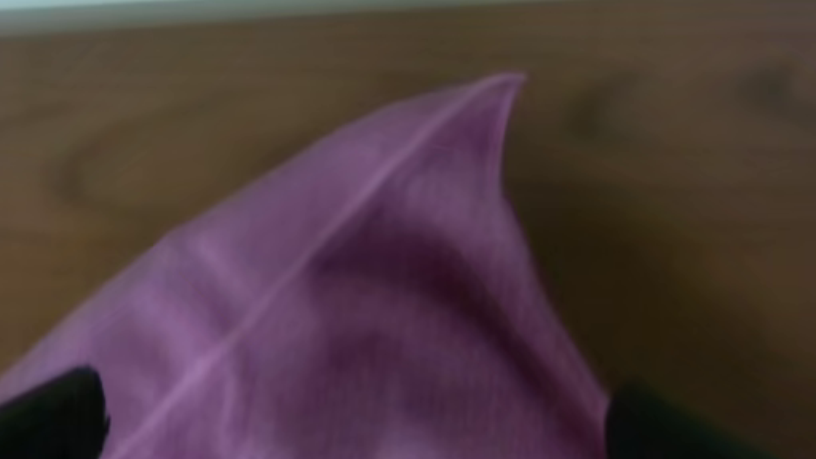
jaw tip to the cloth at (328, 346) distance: 4 inches
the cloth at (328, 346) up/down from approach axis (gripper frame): down by 2 inches
